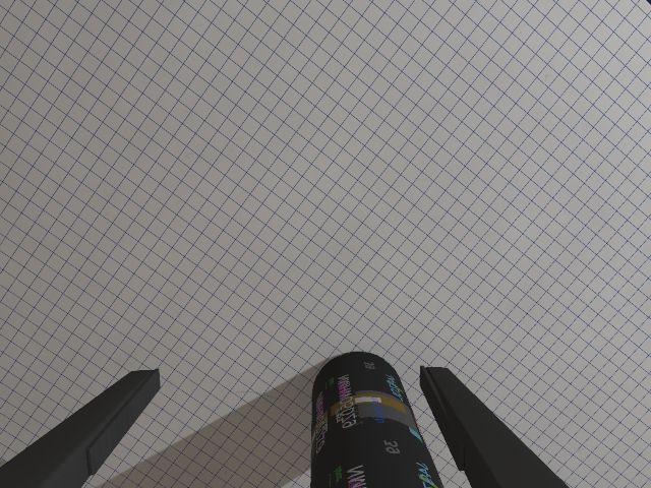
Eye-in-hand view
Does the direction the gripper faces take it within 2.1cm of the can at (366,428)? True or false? False.
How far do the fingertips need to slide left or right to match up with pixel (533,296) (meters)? Estimate: 0.131m to the right.
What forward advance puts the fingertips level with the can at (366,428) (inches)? 1.7in ahead.
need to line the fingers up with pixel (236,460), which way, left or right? For pixel (236,460), it's left.
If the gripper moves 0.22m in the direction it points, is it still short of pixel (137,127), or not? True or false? False.
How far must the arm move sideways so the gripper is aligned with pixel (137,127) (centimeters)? 8.9cm to the left.
